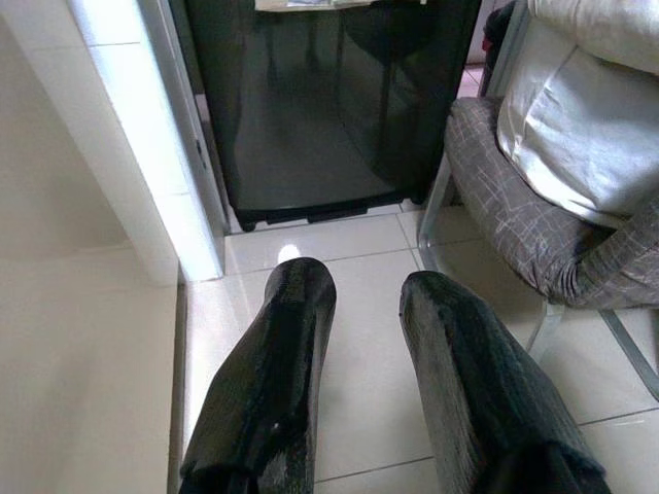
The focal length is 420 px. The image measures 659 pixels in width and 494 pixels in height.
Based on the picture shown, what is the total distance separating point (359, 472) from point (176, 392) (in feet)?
1.18

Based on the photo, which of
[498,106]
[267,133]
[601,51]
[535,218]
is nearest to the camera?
[601,51]

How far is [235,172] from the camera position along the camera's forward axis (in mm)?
960

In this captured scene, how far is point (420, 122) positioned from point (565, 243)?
0.55m

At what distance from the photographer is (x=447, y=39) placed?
0.82 m

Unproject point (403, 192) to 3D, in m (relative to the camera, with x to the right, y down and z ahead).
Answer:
(0.190, -0.144, 1.134)

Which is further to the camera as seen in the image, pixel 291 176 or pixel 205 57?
pixel 291 176

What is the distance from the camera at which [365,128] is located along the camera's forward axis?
0.94 metres

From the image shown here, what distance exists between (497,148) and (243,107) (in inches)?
19.55

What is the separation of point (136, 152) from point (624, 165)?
27.69 inches

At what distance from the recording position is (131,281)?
2.249 ft

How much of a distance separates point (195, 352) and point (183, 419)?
0.13 meters

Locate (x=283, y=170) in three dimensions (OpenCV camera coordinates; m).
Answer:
(-0.115, -0.179, 0.986)

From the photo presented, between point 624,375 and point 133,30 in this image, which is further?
point 624,375

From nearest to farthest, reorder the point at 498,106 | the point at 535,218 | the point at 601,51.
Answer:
the point at 601,51 → the point at 535,218 → the point at 498,106

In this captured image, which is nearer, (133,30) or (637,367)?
(133,30)

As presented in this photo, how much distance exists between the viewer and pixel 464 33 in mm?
824

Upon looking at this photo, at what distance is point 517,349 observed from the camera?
0.217ft

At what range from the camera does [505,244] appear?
0.59 m

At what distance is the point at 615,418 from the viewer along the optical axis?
0.77 m

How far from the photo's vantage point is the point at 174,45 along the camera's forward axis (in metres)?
0.68

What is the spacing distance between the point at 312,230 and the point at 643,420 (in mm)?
762

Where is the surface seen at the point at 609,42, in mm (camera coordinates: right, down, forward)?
(283, -209, 428)
